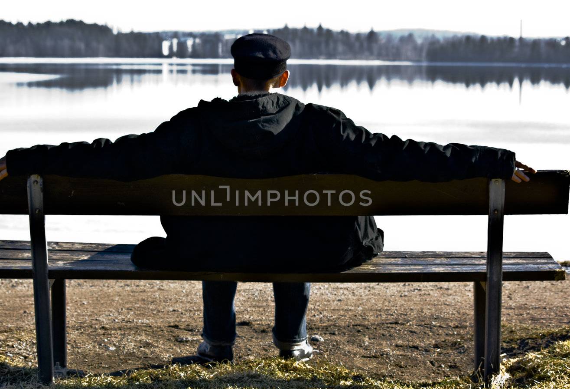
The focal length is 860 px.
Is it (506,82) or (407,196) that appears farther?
(506,82)

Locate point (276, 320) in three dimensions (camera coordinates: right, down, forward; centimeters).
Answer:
(-4, 63, 433)

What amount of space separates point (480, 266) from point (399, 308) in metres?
2.17

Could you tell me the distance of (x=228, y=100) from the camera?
3610mm

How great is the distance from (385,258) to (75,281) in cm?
420

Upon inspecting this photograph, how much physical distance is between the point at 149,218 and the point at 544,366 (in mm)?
9597

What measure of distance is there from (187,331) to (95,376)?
4.70ft

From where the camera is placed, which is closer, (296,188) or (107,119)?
(296,188)

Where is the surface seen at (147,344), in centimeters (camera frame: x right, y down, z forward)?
(-83, 91, 520)

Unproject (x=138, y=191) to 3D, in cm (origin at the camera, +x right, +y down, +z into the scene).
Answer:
(-62, -1, 366)

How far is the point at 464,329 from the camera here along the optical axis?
18.2 ft

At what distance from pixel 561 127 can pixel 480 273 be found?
27487 millimetres

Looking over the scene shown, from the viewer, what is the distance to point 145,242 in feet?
12.8

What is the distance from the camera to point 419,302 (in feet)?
20.9

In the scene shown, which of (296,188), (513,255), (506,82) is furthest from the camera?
(506,82)

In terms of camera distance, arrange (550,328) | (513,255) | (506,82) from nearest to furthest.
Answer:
(513,255)
(550,328)
(506,82)

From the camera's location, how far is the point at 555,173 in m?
3.72

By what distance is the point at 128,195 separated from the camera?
3661 mm

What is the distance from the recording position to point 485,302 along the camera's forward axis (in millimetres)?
4055

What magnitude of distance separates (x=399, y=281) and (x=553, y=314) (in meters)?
2.54

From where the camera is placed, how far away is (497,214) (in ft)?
12.2

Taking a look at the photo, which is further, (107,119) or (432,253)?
(107,119)

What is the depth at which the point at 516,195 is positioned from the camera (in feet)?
12.2
